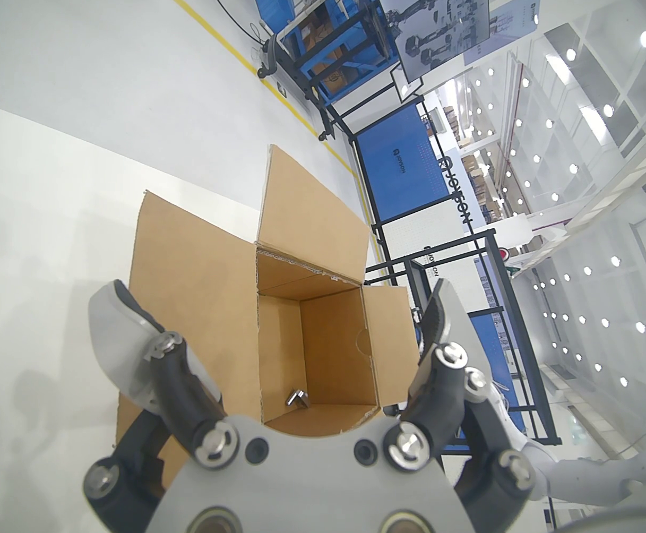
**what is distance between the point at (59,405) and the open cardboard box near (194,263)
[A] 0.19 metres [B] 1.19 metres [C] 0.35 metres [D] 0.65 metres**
[A]

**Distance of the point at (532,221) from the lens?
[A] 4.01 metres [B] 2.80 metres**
[A]

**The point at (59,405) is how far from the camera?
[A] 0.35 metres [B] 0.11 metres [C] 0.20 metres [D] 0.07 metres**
[C]

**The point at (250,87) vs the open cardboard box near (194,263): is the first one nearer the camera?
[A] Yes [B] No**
[B]

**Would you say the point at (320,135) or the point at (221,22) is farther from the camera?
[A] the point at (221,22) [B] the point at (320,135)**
[B]

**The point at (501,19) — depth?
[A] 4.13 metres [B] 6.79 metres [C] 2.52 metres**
[C]

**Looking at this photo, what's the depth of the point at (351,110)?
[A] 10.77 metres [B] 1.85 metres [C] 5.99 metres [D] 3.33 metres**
[D]

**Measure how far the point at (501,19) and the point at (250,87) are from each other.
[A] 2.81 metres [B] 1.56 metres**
[A]

